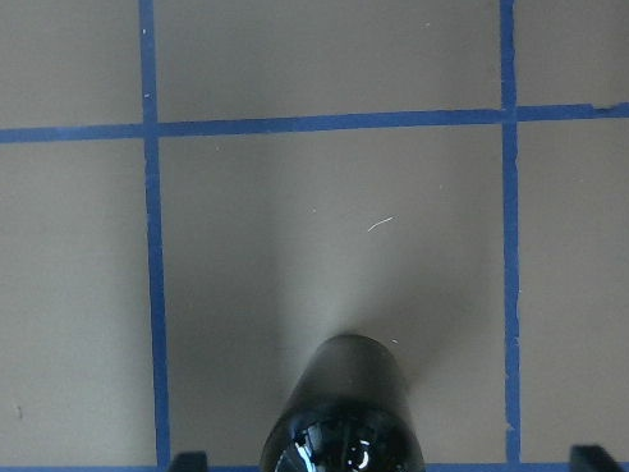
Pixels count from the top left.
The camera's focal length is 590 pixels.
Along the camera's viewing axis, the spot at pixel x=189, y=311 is 411 mm out.
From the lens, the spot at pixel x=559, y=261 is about 384 mm away.
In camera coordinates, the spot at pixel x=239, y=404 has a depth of 411 mm.
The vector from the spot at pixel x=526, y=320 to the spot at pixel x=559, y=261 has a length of 45 mm.
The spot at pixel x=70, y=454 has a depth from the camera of 424 mm.
